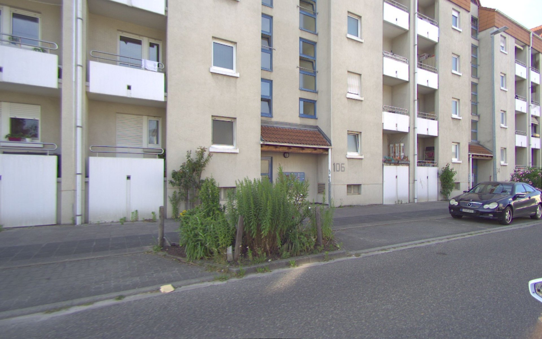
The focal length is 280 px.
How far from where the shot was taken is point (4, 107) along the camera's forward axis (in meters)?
8.23

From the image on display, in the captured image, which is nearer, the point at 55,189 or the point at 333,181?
the point at 55,189

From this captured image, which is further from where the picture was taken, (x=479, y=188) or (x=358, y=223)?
(x=479, y=188)

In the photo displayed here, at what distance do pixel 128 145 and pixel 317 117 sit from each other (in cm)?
829

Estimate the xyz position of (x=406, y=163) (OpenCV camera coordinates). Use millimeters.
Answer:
(7522, -450, 15695)

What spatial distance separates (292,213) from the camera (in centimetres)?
538

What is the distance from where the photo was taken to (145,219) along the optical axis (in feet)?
29.2

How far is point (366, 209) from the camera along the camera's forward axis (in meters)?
12.0

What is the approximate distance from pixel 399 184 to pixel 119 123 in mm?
13694

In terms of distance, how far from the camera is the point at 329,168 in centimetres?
1284

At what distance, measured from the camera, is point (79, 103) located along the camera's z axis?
8048 millimetres

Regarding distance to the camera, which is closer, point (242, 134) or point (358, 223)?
point (358, 223)

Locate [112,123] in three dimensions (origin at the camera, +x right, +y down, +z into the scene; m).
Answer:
(-5.51, -1.57, 9.53)

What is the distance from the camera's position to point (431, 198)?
1652cm

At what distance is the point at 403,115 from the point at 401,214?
7.14m

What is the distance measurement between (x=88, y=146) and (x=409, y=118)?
15.4 m

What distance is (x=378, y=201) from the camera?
47.6ft

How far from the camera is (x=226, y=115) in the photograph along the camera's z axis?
1028cm

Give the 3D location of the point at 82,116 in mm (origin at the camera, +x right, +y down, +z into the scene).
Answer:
(-5717, -1574, 8328)

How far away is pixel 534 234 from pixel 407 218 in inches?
127

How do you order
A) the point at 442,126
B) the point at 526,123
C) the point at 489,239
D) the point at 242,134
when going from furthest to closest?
the point at 526,123 → the point at 442,126 → the point at 242,134 → the point at 489,239

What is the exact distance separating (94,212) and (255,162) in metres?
5.50

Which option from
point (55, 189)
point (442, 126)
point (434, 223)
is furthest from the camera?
point (442, 126)
